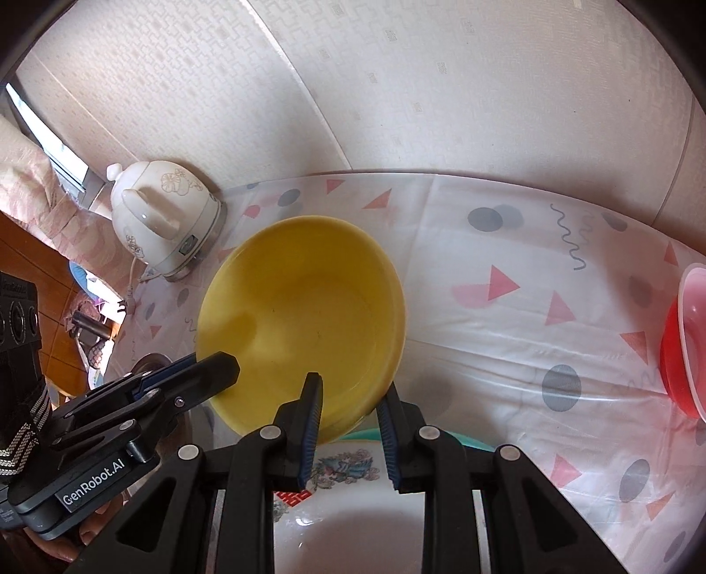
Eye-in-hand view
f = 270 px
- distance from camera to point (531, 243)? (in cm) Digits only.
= 17.6
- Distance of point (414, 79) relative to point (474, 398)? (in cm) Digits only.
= 25.2
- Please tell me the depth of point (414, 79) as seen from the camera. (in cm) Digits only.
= 16.3
